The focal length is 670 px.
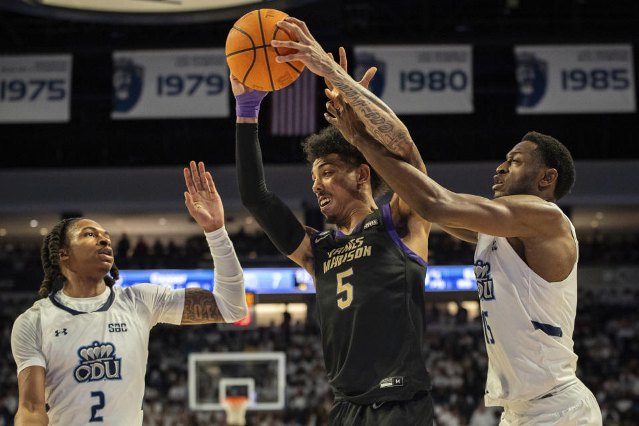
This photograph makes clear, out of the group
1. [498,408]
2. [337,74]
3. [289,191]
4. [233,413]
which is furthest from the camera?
[289,191]

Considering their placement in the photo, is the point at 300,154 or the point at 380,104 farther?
the point at 300,154

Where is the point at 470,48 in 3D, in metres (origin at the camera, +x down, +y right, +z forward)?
(-3.10, 2.85, 12.69)

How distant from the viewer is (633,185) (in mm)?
17703

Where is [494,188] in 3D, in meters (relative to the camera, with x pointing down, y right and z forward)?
(-0.13, 0.94, 3.59)

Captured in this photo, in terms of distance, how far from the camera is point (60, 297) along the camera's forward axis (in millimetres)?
3934

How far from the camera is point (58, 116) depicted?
13164 millimetres

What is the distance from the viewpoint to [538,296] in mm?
3270

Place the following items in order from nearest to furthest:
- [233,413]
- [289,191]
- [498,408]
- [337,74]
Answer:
[337,74] < [233,413] < [498,408] < [289,191]

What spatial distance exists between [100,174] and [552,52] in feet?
40.1

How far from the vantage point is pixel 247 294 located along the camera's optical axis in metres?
13.0

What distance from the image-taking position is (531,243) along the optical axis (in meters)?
3.29

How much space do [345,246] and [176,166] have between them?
1564 centimetres

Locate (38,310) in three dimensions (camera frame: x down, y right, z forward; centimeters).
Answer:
(56, -160, 384)

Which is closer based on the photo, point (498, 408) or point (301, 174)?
point (498, 408)

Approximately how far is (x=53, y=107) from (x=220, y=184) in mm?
5964

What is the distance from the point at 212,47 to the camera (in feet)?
43.4

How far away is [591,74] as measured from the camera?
1262 centimetres

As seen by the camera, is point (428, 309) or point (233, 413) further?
point (428, 309)

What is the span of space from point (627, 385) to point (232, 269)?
14531mm

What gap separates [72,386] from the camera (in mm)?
3627

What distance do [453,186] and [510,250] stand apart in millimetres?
14649

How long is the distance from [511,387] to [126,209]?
54.7 ft
